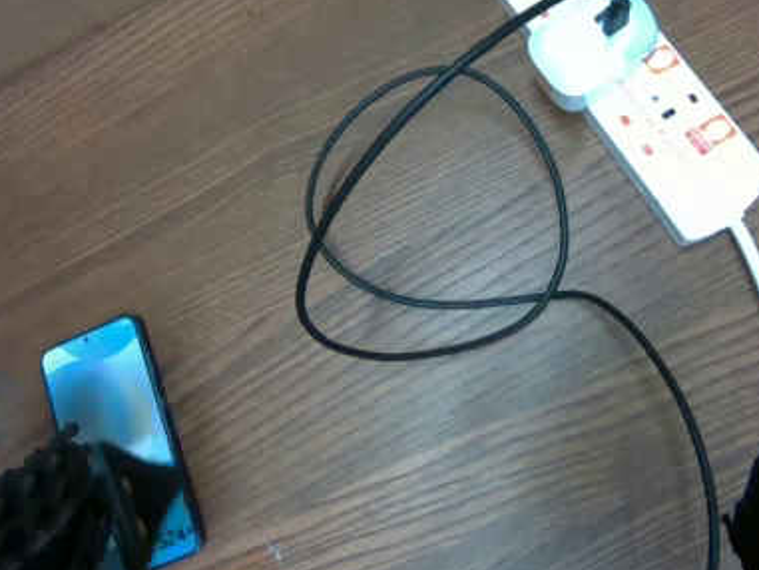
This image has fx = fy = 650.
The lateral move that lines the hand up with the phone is 219 millimeters left.
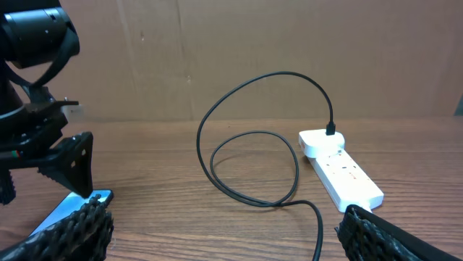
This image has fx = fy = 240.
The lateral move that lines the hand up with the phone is 247 millimeters left.
